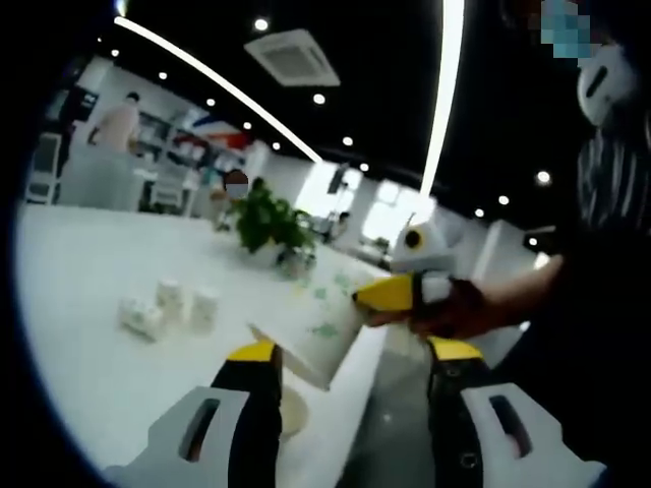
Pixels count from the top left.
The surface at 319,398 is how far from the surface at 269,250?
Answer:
Roughly 0.64 meters.
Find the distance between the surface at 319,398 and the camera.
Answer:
Roughly 0.32 meters.
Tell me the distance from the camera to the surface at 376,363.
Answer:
Roughly 0.49 meters.
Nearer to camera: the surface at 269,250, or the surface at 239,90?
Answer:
The surface at 269,250.
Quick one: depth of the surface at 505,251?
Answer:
Roughly 4.25 meters.
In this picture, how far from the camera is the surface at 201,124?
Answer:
Roughly 3.64 meters.
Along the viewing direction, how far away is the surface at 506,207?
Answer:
Roughly 4.01 meters.
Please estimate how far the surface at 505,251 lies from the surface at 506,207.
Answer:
Roughly 1.05 meters.
